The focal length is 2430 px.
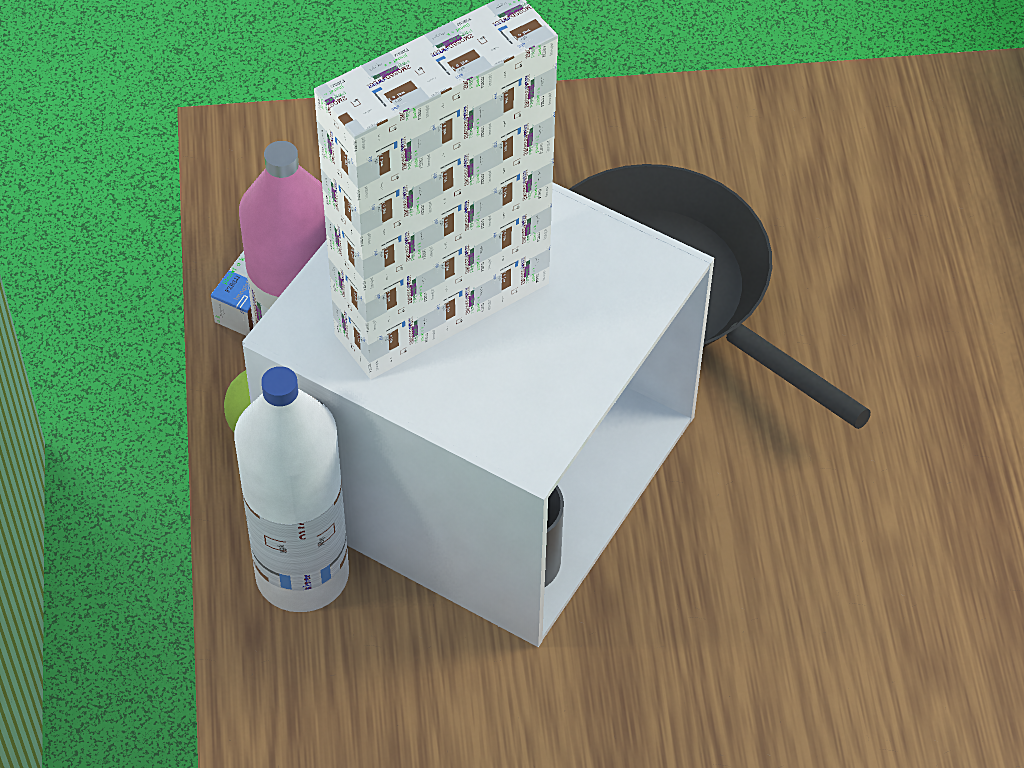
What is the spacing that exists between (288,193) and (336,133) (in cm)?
32.4

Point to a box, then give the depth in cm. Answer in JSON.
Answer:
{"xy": [438, 181], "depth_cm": 194.1}

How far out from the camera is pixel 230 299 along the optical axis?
94.57 inches

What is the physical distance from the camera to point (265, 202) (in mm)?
2190

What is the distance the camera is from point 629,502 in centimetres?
231.7

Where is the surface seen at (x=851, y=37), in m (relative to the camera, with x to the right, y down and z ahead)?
(0.495, -0.505, 3.537)

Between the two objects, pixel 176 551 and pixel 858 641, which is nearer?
pixel 858 641

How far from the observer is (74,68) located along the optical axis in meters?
3.488

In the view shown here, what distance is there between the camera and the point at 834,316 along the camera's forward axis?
2.456 metres

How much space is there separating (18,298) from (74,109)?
33.9cm

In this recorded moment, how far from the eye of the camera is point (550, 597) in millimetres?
2256

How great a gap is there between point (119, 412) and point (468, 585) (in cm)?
104.9

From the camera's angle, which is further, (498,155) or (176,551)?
(176,551)

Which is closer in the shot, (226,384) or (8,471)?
(226,384)

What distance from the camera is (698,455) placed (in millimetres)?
2357

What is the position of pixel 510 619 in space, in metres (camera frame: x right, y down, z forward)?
(-0.001, 0.216, 2.223)

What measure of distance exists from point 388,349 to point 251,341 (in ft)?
0.422

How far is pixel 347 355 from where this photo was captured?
2.110m
